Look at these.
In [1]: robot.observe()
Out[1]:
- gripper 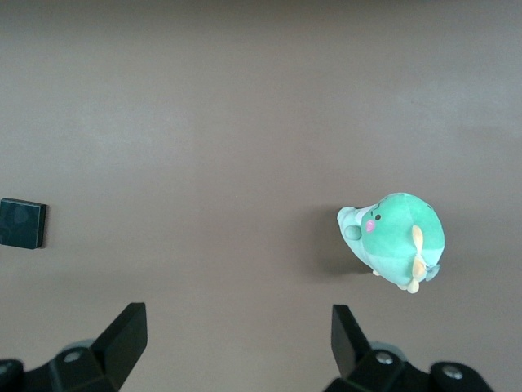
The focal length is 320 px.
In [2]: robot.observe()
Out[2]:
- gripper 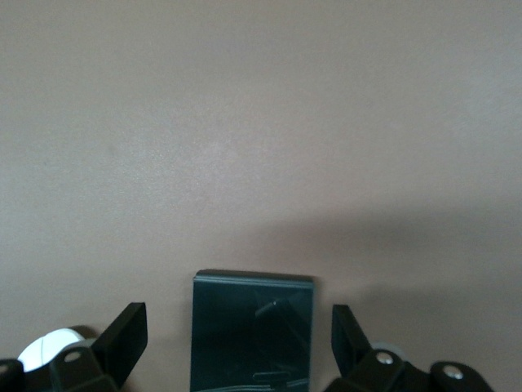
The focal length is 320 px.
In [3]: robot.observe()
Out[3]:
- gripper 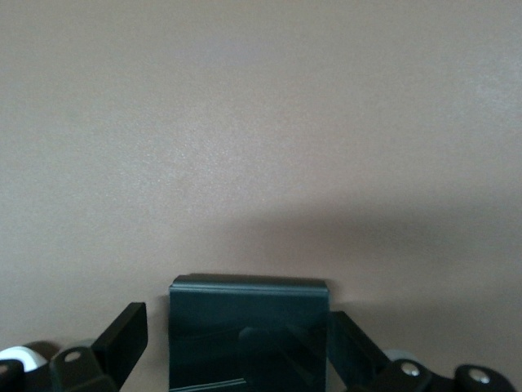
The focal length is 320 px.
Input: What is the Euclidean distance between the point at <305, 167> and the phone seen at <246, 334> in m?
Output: 0.082
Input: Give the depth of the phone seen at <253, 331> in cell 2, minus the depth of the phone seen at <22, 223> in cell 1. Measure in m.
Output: -0.378
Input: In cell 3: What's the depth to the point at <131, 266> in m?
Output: 0.160
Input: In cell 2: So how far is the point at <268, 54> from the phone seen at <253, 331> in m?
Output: 0.172
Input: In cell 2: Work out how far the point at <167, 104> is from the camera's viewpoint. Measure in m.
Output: 0.205
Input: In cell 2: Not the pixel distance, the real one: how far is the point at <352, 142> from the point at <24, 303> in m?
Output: 0.243
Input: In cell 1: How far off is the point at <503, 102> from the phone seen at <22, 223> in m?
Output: 0.886
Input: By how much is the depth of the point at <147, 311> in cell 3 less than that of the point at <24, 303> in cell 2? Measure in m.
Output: 0.054
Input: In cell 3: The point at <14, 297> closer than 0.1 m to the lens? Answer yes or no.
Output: No.
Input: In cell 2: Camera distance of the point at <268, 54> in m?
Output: 0.200
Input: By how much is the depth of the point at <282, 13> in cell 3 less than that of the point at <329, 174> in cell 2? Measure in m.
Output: 0.042
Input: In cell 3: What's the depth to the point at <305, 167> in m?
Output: 0.154
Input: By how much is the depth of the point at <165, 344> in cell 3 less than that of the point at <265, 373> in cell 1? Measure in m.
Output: 0.447
